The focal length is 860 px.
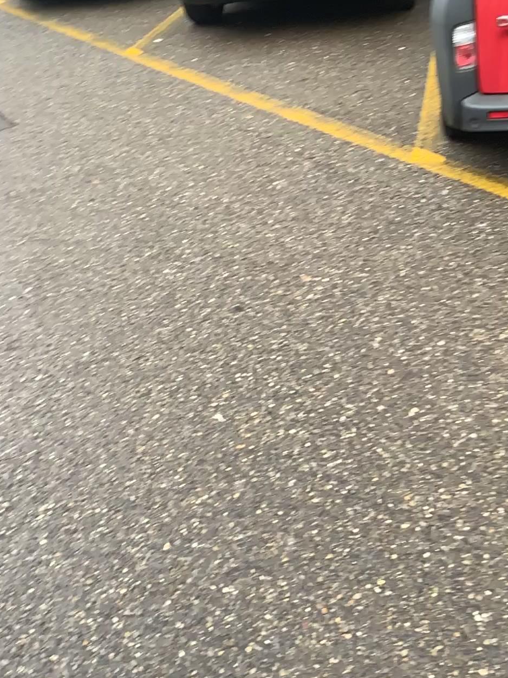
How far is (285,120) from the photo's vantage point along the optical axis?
4.55 meters

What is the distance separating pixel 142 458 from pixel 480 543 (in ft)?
2.99

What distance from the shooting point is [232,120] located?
15.3 ft

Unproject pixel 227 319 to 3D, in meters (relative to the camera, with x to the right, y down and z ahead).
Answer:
(-0.09, -0.07, 2.92)

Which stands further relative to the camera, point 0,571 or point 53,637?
point 0,571

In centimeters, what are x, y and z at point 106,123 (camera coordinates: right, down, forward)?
(-84, -122, 486)

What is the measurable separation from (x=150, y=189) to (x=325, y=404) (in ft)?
6.18

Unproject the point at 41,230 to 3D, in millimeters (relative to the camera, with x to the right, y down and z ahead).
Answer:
(-924, -473, 3730)

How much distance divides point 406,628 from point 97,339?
1501 mm

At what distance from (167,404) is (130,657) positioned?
2.79ft

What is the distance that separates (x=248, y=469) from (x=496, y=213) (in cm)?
165

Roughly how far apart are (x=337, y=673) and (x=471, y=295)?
4.85ft

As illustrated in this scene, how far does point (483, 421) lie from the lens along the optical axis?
2.32 m

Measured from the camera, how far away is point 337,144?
13.7ft

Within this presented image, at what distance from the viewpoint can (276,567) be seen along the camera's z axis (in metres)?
1.99

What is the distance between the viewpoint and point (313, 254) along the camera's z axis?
3240 millimetres

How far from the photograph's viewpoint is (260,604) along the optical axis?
1.91m

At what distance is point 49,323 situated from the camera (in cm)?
305

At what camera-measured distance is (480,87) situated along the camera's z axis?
326 centimetres

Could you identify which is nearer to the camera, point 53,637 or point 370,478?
point 53,637
